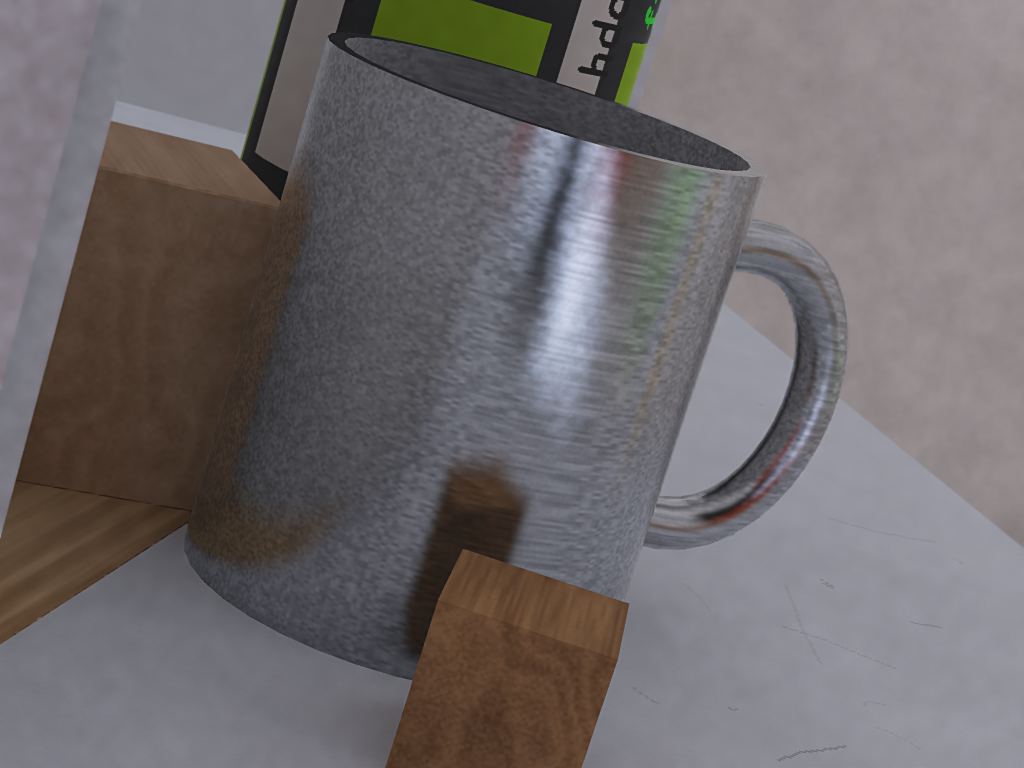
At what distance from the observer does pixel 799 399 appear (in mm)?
423

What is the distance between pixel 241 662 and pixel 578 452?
6.3 centimetres

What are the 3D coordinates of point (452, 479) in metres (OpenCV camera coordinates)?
(-0.010, 0.015, 0.362)

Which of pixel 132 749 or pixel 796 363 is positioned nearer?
pixel 132 749

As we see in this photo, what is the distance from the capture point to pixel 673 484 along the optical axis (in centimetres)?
54.4

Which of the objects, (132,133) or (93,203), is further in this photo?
(132,133)

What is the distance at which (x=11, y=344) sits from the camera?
0.182 m

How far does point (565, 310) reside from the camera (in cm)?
35.7

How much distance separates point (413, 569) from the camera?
0.366m

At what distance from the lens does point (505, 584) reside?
1.126 ft

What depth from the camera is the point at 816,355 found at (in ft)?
1.379

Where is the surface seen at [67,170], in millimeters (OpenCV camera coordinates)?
(-37, -18, 187)

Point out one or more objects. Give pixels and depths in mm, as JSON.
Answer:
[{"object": "block", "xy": [150, 320], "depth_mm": 402}]

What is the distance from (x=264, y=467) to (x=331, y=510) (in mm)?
15

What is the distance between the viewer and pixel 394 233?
35.8 centimetres

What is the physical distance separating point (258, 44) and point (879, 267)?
251.7 centimetres

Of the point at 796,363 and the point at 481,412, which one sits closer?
the point at 481,412

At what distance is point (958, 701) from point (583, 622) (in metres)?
0.138
